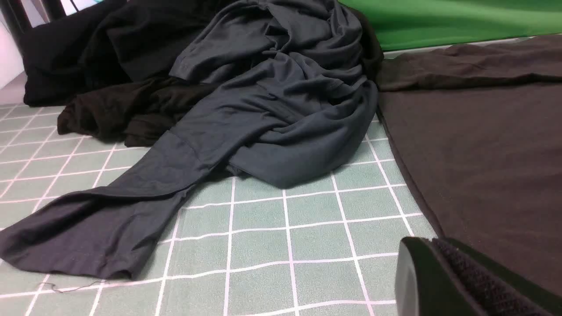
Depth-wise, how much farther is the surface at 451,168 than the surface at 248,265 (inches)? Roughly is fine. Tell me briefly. Depth difference is 3 in.
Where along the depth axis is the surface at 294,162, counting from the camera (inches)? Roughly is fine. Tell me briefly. Somewhere near 15 in.
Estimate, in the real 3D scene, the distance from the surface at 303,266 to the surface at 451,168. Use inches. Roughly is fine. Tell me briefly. About 7 in apart.
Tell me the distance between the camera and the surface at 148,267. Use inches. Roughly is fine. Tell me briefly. About 12 in.
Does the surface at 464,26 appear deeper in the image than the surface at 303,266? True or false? true
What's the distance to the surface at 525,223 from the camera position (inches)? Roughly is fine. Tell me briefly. 12 in.
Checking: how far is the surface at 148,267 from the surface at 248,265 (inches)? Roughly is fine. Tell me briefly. Roughly 3 in in a straight line.
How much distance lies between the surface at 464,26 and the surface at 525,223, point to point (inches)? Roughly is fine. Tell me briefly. Straight line: 16 in.
